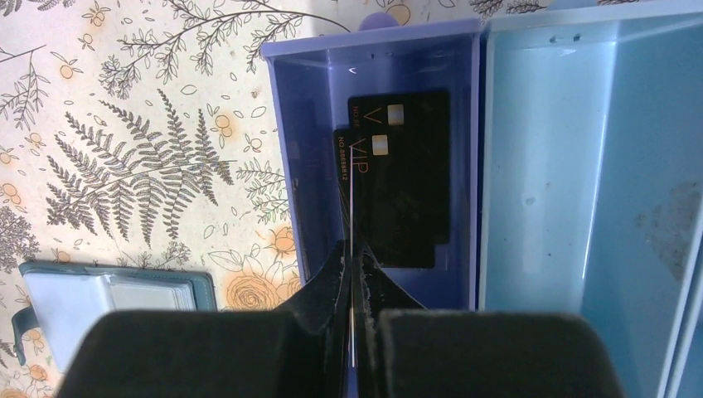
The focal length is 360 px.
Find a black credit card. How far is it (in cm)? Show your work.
Pixel: (399, 122)
Edge pixels: (397, 94), (397, 266)
Size in the image = 266 − 94 = 172 px
Actual size ≈ 10.0 cm
Distance = focal length × actual size ÷ size in the image = 360 × 10.0 ÷ 172 = 20.9 cm
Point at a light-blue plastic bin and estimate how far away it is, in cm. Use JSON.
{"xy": [593, 93], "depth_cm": 17.6}
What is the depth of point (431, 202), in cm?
20.3
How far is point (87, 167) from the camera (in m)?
0.24
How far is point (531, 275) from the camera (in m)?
0.21
